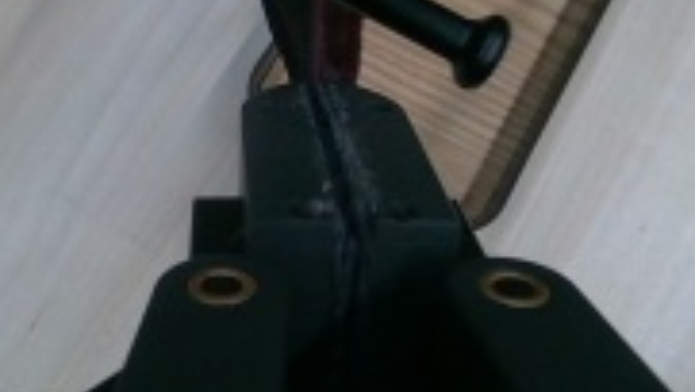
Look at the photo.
Give an estimate of the distance between the spot at pixel <581, 28> and the spot at pixel <570, 147>.
(A) 4.6 cm (B) 2.3 cm (C) 9.2 cm (D) 18.6 cm
A
Give me the depth of the spot at pixel <182, 363>.
(A) 31.6 cm (B) 11.1 cm (C) 6.6 cm (D) 18.8 cm
C
The spot at pixel <551, 55> or the spot at pixel <366, 309>, farther from camera?
(A) the spot at pixel <551, 55> (B) the spot at pixel <366, 309>
A
